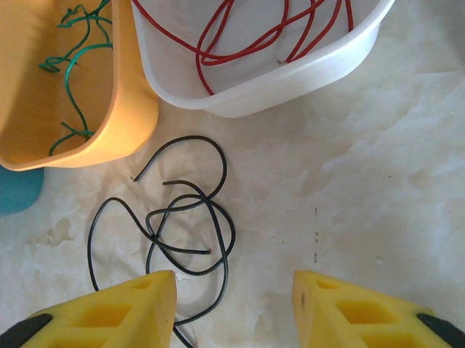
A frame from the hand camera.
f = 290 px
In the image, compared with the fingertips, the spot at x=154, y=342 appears lower.
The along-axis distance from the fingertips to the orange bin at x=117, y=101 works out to 5.4 inches.
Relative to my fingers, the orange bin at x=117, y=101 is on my left.
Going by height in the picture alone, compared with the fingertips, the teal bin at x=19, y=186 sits higher.
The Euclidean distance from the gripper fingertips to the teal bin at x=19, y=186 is 11.9 inches.
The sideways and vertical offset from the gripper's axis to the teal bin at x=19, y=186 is 8.8 inches left and 2.6 inches down.
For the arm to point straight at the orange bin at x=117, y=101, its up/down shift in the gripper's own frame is 1.3 inches up.
